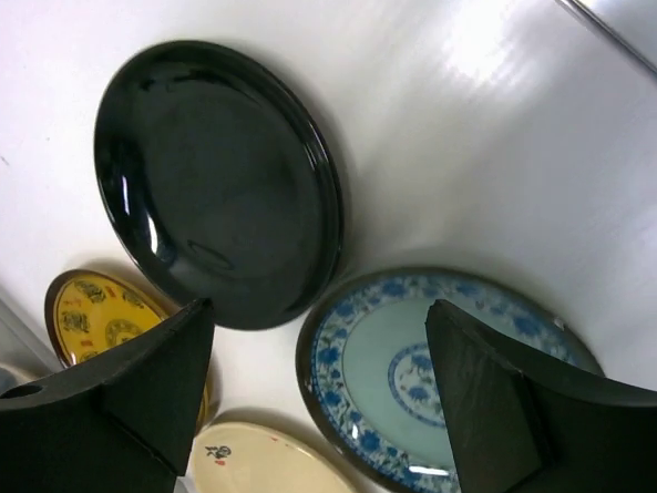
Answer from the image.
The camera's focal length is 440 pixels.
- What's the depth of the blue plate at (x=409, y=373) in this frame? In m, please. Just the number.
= 0.228
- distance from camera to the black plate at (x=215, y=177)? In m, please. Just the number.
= 0.230
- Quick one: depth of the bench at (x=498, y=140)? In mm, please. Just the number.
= 169
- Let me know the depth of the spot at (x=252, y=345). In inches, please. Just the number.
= 10.7
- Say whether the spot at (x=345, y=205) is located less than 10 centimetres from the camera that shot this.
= no
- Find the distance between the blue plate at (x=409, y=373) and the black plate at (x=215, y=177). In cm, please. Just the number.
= 14.5
